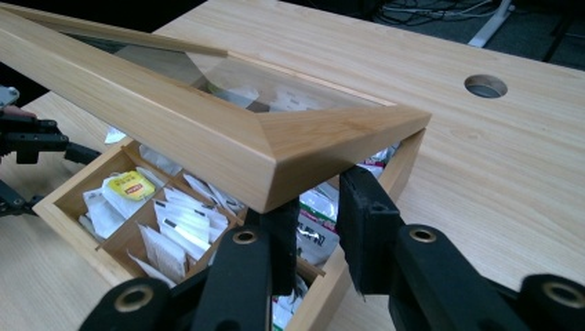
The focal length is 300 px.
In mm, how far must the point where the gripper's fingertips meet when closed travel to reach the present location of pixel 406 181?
210

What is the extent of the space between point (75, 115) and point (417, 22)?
191.9 cm

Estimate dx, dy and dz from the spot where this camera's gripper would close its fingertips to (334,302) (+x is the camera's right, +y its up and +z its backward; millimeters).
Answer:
(21, -88, -94)

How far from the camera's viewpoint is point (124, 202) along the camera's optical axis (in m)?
0.238

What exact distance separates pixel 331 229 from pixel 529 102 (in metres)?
0.327

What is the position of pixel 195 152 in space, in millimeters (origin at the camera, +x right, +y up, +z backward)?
(-25, 3, -79)

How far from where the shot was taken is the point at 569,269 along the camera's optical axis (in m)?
0.239

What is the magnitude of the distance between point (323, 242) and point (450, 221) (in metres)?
0.147

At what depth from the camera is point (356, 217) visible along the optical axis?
79 mm

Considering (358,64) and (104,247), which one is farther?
(358,64)

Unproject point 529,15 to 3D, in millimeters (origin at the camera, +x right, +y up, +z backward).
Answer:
(1346, 850, -1691)

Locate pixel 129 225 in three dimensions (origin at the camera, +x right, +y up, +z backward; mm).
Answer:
(-119, -44, -218)

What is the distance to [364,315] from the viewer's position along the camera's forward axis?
0.761ft

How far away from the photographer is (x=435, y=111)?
36.4 cm

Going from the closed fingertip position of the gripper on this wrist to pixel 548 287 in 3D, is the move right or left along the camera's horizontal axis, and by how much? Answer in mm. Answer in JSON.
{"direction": "right", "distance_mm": 37}

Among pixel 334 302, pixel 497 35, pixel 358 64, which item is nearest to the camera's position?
pixel 334 302

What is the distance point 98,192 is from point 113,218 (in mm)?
29

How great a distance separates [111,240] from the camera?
0.210 metres

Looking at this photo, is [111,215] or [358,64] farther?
[358,64]

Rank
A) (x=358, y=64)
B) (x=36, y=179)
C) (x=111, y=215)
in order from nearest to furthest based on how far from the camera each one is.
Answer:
(x=111, y=215) → (x=36, y=179) → (x=358, y=64)

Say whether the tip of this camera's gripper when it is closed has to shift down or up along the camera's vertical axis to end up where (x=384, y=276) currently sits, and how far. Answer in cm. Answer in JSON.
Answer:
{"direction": "down", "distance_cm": 2.2}

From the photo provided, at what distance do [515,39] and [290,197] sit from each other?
2.013m

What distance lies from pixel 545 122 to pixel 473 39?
1519 millimetres

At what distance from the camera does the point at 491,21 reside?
1633 millimetres

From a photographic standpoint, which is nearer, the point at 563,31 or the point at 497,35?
the point at 563,31

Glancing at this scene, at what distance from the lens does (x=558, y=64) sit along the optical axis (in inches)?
56.26

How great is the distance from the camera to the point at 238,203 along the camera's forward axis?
22.2 cm
